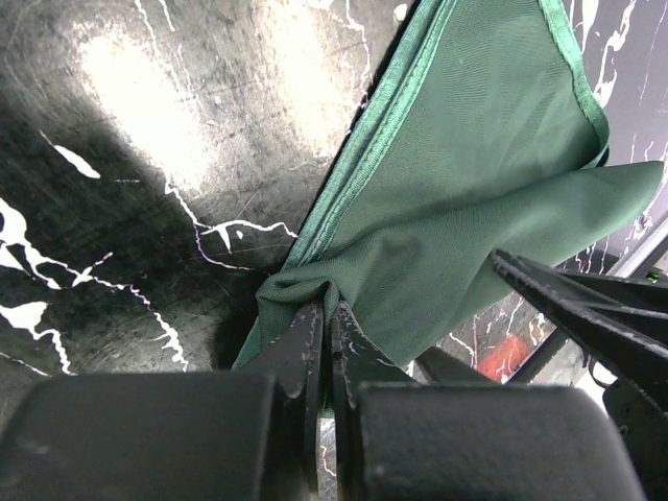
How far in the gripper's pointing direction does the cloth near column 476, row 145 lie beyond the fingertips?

The cloth near column 476, row 145 is 2.7 in ahead.

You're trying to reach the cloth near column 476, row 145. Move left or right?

Right.

